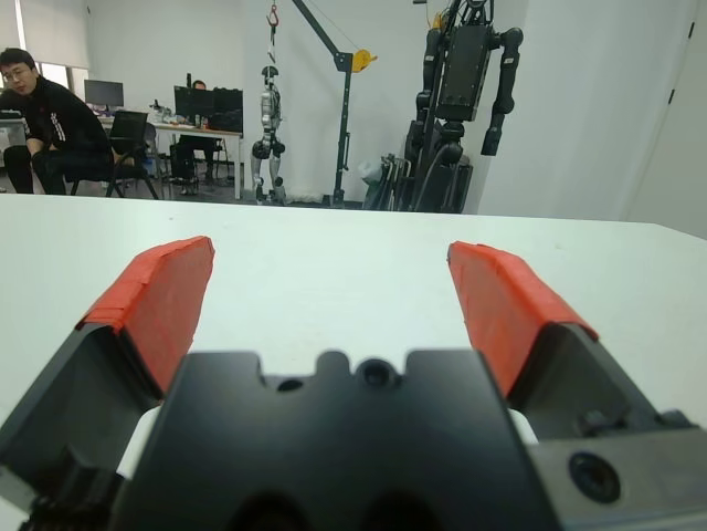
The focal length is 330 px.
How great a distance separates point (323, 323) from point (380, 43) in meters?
3.601

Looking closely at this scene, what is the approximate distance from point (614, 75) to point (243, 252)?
3554 millimetres

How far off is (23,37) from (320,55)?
2976 millimetres

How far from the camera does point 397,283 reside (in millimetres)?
376

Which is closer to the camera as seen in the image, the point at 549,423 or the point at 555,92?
the point at 549,423

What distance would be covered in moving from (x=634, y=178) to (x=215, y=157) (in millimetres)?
4206

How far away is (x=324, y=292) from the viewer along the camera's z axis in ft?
1.106

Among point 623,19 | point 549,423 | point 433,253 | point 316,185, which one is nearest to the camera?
point 549,423

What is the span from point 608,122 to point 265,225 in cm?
344.7

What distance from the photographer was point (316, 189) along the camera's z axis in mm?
3705

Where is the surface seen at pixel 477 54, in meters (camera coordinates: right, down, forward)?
(0.731, -1.123, 1.663)

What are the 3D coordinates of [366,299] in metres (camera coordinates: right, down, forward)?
(0.034, 0.021, 0.332)

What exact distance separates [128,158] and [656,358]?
10.656ft

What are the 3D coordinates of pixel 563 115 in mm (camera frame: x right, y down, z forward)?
(1910, -1339, 2719)

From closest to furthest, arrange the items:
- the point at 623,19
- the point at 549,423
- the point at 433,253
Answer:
the point at 549,423 → the point at 433,253 → the point at 623,19

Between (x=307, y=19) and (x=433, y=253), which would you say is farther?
(x=307, y=19)

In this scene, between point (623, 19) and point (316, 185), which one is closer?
point (623, 19)

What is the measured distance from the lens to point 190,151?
148.51 inches

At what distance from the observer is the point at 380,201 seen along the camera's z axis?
311.0cm

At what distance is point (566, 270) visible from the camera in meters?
0.476

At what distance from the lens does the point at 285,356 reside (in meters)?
0.234

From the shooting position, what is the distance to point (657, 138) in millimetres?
2713

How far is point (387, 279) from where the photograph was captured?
0.388 metres
